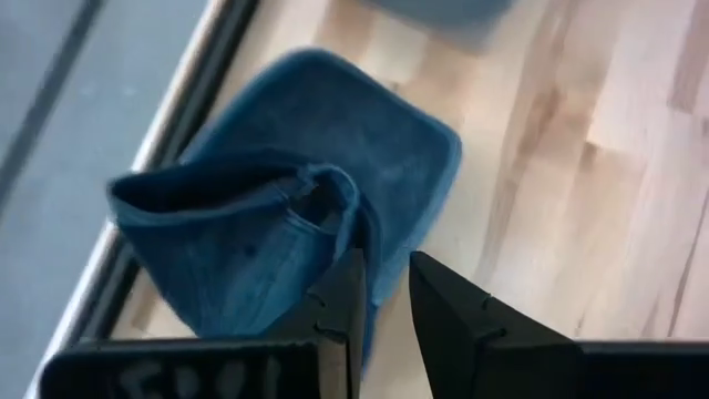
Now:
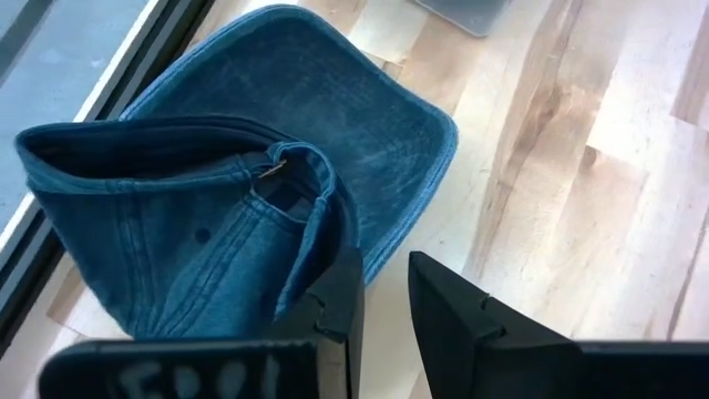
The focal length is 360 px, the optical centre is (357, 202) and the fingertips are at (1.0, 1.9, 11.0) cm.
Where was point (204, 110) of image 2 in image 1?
[246, 145]
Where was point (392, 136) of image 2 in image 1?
[406, 153]
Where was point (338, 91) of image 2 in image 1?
[356, 116]
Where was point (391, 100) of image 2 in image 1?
[403, 120]
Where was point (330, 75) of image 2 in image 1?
[348, 103]
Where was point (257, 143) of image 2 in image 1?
[290, 168]
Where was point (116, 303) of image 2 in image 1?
[186, 311]
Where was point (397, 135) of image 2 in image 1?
[410, 151]
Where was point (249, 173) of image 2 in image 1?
[287, 196]
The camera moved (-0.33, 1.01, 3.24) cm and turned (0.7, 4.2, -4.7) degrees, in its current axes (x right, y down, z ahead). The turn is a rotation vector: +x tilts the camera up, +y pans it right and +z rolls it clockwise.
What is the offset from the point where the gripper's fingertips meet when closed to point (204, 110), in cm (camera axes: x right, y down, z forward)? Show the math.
Match in image 1: (246, 145)
Lens distortion: small
Without the rotation = (246, 145) rotated by (-0.7, -4.2, 4.7) degrees = (222, 138)
Disparity in y = 138 − 110 = 28 px
Pixels from centre = 138 − 202 = -64 px
Depth = (focal length × move down − pixels from centre × move ahead) ÷ disparity = (360 × 1.01 − (-64) × 3.24) ÷ 28 = (363.6 − (-207.36)) ÷ 28 = 570.96 ÷ 28 = 20.4 cm
Right of the camera ≈ -8.8 cm
Down from the camera ≈ -5.3 cm
Offset = (right, down, depth) − fingertips = (-8.8, -5.3, 20.4) − (1.0, 1.9, 11.0) = (-9.8, -7.2, 9.4) cm
Would the fingertips close on that exact spot? no
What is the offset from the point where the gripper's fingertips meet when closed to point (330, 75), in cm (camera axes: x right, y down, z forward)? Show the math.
Match in image 1: (348, 103)
Lens distortion: small
Without the rotation = (348, 103) rotated by (-0.7, -4.2, 4.7) degrees = (330, 106)
Disparity in y = 106 − 75 = 31 px
Pixels from centre = 106 − 202 = -96 px
Depth = (focal length × move down − pixels from centre × move ahead) ÷ disparity = (360 × 1.01 − (-96) × 3.24) ÷ 31 = (363.6 − (-311.04)) ÷ 31 = 674.64 ÷ 31 = 21.8 cm
Right of the camera = (x − centre x) × depth ÷ focal length = (330 − 357) × 21.8 ÷ 360 = -1.6 cm
Down from the camera = (y − centre y) × depth ÷ focal length = (75 − 202) × 21.8 ÷ 360 = -7.7 cm
Offset = (right, down, depth) − fingertips = (-1.6, -7.7, 21.8) − (1.0, 1.9, 11.0) = (-2.6, -9.6, 10.8) cm
Would the fingertips close on that exact spot? no
